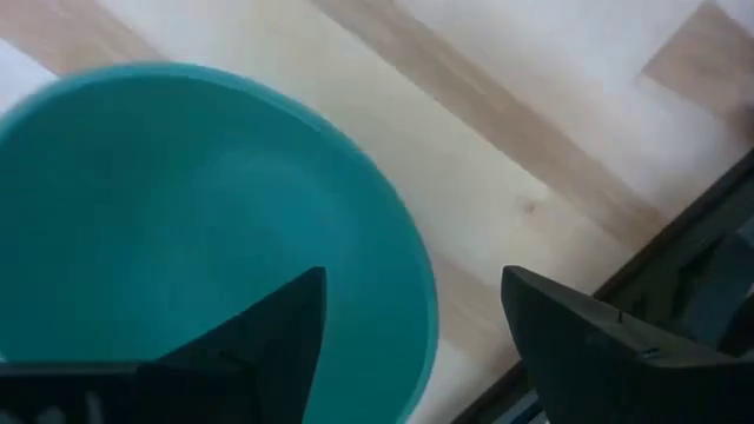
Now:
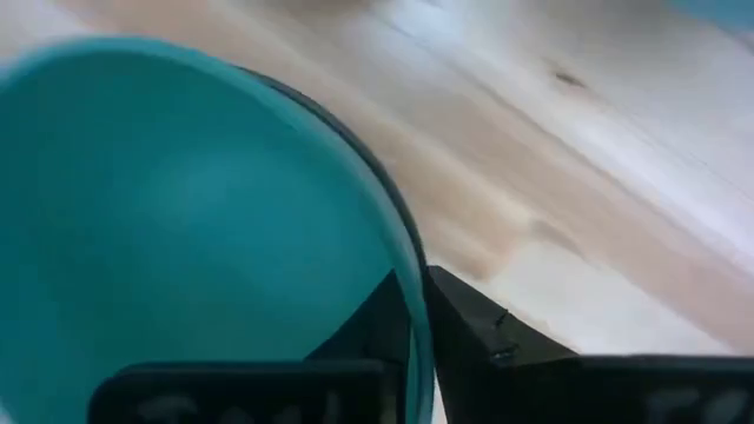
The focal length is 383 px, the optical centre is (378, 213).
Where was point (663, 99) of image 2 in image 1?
out of view
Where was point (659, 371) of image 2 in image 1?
on the gripper
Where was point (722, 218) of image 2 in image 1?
out of view
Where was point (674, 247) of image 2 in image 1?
out of view
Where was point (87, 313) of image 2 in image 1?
out of view
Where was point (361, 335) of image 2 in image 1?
on the gripper
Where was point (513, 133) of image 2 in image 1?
out of view
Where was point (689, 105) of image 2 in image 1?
out of view
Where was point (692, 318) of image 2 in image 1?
out of view
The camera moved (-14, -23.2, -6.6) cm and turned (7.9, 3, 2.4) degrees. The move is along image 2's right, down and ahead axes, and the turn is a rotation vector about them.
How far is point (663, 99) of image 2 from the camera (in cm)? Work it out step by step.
Same point in image 1: out of view, so can't triangulate
Depth ≈ 17.3 cm
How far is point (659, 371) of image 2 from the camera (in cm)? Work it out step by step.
Same point in image 1: it moves with the camera, so can't triangulate
Depth ≈ 3.5 cm
